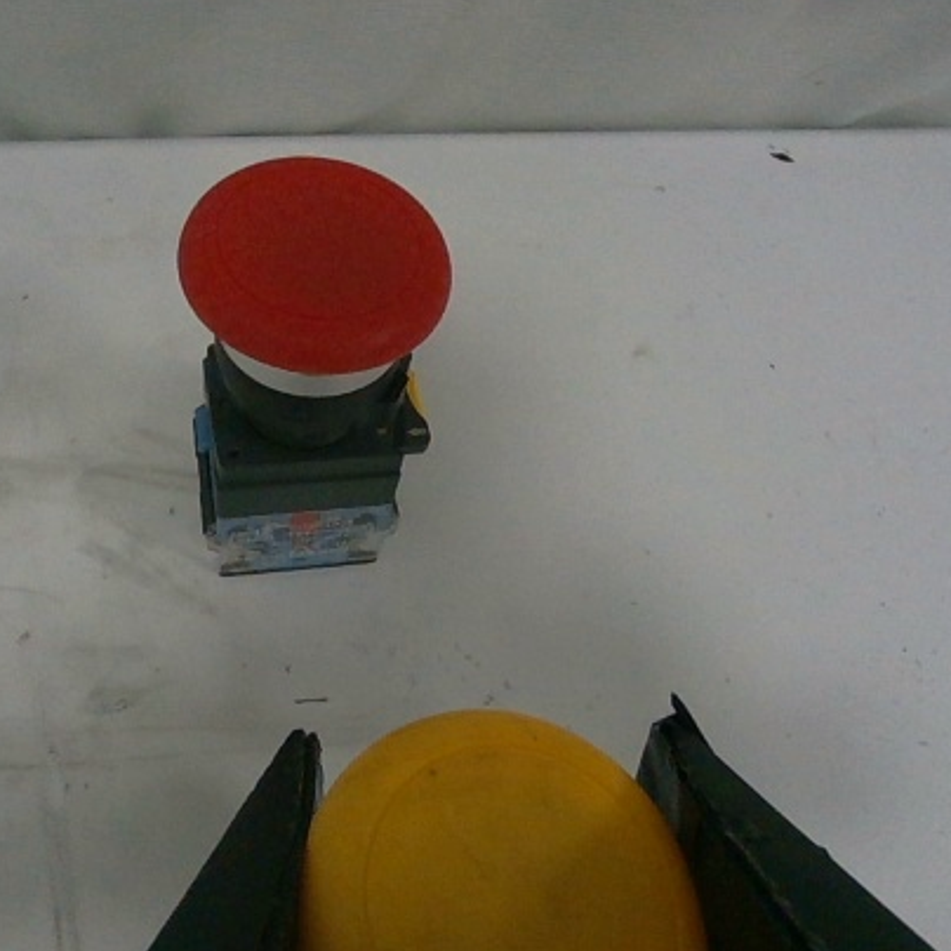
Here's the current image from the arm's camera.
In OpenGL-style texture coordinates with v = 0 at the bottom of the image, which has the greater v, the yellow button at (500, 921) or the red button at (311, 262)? the red button
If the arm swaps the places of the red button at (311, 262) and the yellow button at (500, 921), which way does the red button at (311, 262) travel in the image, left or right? right
